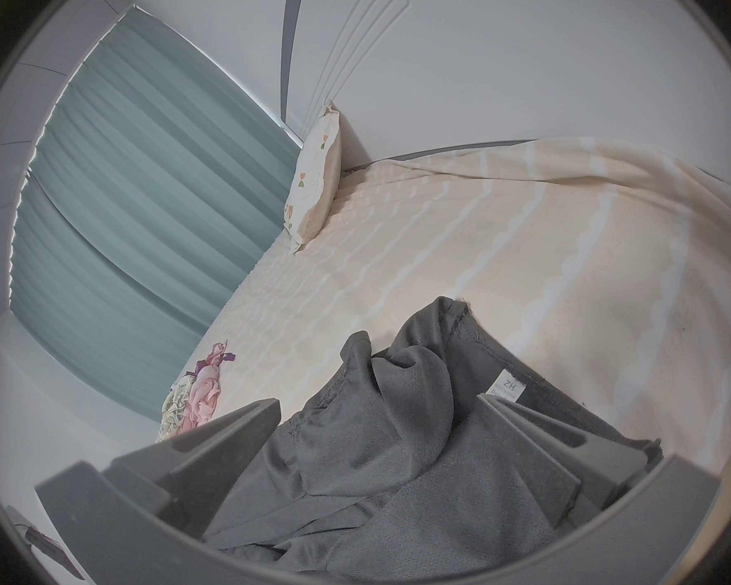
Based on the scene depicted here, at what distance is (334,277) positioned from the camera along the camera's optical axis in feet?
1.211

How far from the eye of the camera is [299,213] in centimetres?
59.0

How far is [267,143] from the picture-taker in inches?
47.69

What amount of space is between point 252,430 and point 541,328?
17.3 cm

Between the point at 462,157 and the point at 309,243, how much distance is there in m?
0.443

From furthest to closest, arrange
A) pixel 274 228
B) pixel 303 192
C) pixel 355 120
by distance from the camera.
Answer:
pixel 274 228, pixel 303 192, pixel 355 120

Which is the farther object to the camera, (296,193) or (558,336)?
(296,193)

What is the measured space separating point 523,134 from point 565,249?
178 millimetres

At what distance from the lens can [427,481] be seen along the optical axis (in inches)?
3.88

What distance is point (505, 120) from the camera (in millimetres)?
194

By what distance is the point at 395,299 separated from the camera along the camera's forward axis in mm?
244

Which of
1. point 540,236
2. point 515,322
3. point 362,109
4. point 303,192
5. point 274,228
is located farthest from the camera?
point 274,228

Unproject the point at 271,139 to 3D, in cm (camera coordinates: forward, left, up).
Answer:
(120.9, 65.0, 105.0)

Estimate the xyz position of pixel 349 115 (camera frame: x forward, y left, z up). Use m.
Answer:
(0.455, 0.045, 0.459)

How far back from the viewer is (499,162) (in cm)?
22.2

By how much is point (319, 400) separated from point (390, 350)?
0.307 ft

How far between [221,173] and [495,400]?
1.725 metres

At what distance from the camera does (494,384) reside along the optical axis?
0.122 meters

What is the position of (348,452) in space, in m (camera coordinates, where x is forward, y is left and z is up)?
(0.138, 0.013, -0.120)

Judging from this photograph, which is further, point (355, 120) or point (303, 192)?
point (303, 192)

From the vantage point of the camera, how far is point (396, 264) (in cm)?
28.1

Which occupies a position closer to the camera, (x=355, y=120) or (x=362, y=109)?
(x=362, y=109)
